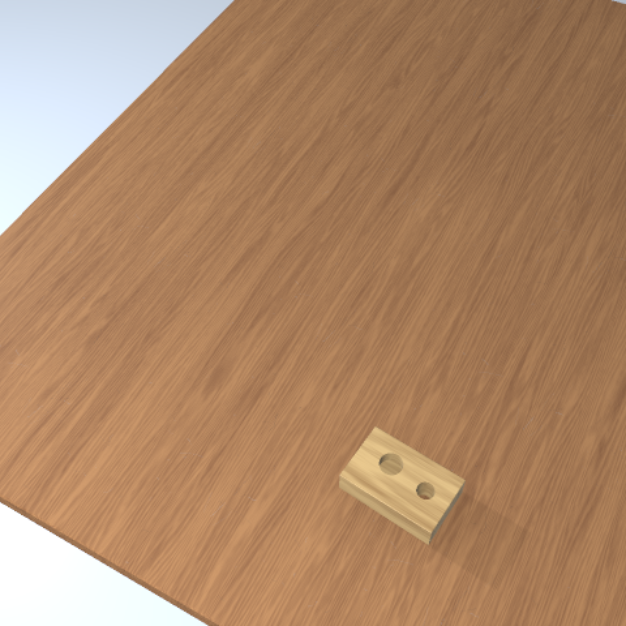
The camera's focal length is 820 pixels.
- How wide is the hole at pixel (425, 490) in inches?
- 0.7 inches
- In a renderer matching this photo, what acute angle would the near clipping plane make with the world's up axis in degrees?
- 54°
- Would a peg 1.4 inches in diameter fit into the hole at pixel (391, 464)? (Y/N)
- N
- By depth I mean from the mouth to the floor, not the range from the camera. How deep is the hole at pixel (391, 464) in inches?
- 0.6 inches
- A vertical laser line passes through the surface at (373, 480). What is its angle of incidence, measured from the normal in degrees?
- 0°
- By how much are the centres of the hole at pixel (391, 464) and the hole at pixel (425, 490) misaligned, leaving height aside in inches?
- 1.5 inches
